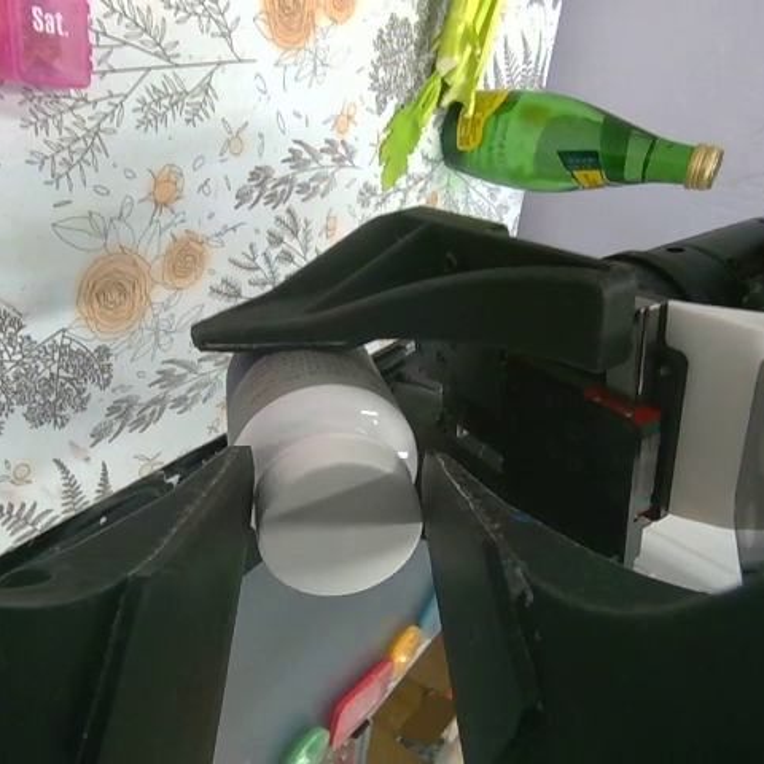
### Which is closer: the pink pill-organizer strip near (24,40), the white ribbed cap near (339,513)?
the white ribbed cap

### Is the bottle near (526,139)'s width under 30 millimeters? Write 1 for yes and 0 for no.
0

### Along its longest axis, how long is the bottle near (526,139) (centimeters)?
15.7 centimeters

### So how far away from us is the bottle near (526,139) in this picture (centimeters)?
43.7 centimeters

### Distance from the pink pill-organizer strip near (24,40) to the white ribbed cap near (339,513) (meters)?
0.183 meters

